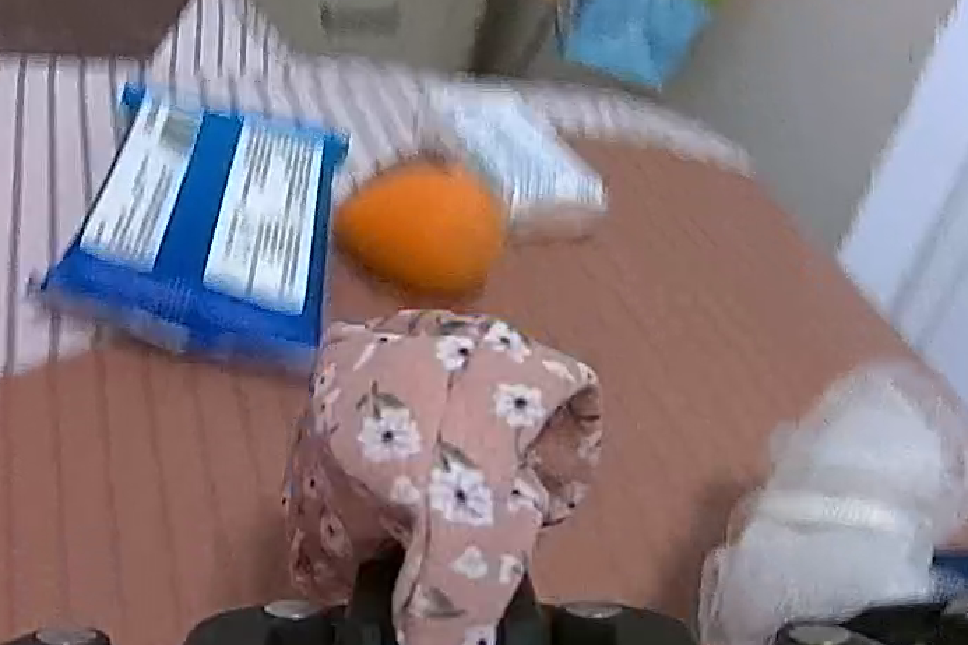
In a mirrored, selfie-style preview of this shot, which way from the blue packet at (199, 247) is the orange ball: right or left?
Left.
If the image were rotated by 180 degrees, would the blue packet at (199, 247) lie to the left or right of the orange ball?
Right.
